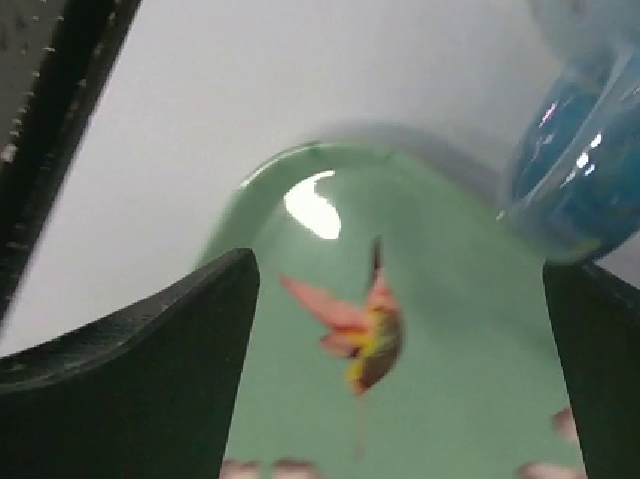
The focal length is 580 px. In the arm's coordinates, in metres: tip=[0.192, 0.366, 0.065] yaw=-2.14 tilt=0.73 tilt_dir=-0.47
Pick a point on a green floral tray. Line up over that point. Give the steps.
Green floral tray: at (402, 421)
Where the gripper would land: (413, 222)
Gap right in the picture ≈ -0.005 m
Gap up in the picture ≈ -0.074 m
Picture right, in the arm's axes = (cos(yaw), sin(yaw)) = (cos(-2.14), sin(-2.14)) = (-0.539, -0.842)
Picture up, in the arm's axes = (-sin(yaw), cos(yaw)) = (0.842, -0.539)
Move = gap right × picture right + gap up × picture up = -0.005 × (-0.539, -0.842) + (-0.074) × (0.842, -0.539) = (-0.060, 0.044) m
New position = tip + move = (0.192, 0.366) + (-0.060, 0.044) = (0.132, 0.410) m
Distance to move = √((-0.060)² + 0.044²) = 0.074 m
Lined up before the move (within 0.02 m)? 0.074 ≥ 0.02, so no
